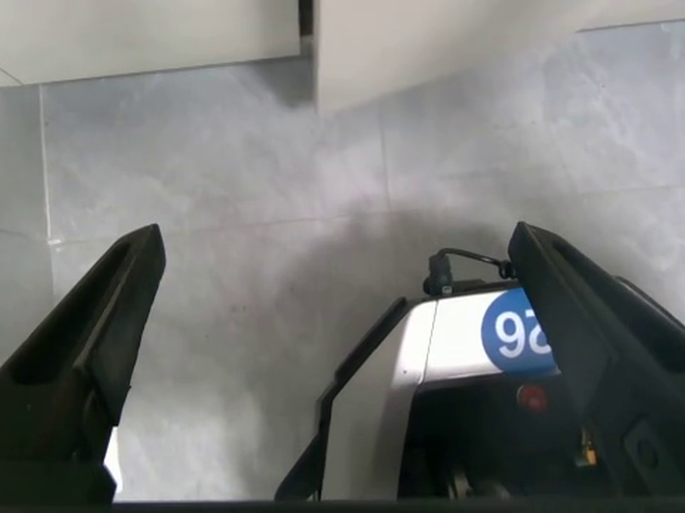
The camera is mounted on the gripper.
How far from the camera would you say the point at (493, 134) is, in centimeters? 79.0 cm
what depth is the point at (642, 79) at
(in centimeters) 81.1 cm
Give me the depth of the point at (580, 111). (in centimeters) 80.1 cm
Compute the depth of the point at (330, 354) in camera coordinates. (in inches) 29.6 in
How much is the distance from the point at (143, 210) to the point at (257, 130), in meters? 0.231 m
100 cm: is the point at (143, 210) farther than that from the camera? No
